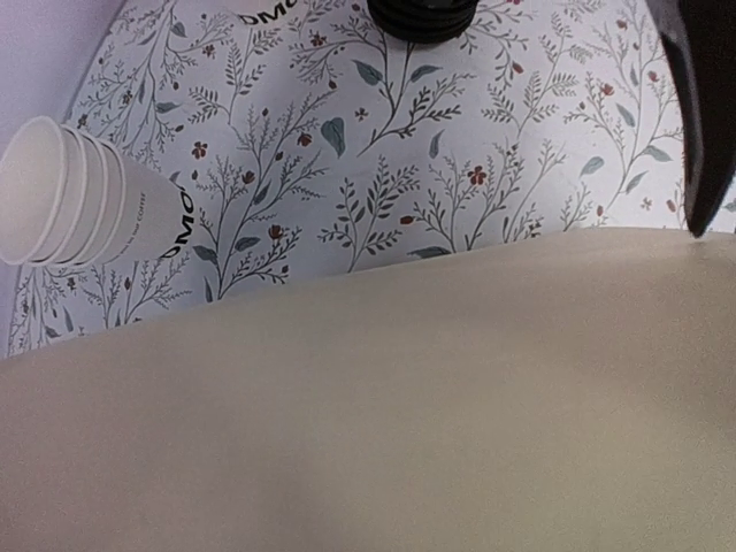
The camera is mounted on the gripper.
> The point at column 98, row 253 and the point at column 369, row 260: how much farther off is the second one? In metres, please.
0.083 m.
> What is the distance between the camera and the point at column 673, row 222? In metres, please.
0.247 m.
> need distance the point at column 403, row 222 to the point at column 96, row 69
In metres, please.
0.412 m.
